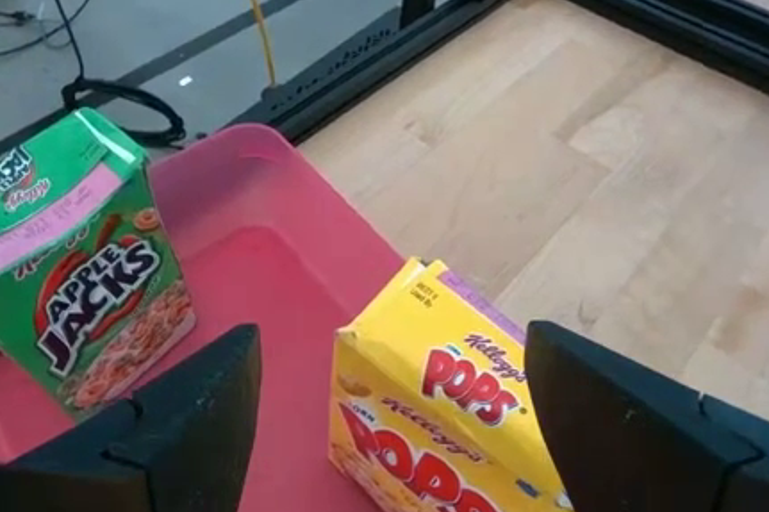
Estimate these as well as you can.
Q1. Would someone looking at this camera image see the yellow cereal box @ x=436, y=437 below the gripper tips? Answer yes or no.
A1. yes

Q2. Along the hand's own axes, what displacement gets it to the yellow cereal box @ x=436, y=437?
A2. right 1.8 centimetres, down 5.5 centimetres and forward 4.1 centimetres

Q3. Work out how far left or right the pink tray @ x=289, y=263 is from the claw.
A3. left 3.7 centimetres

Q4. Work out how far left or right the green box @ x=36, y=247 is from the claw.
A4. left 10.7 centimetres

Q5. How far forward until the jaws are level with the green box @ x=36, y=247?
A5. approximately 7.7 centimetres

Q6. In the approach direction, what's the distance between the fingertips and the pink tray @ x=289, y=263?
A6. approximately 19.7 centimetres

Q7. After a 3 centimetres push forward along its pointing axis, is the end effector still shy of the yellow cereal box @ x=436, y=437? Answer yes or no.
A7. yes

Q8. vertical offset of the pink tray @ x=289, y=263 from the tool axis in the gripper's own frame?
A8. down 6.4 centimetres

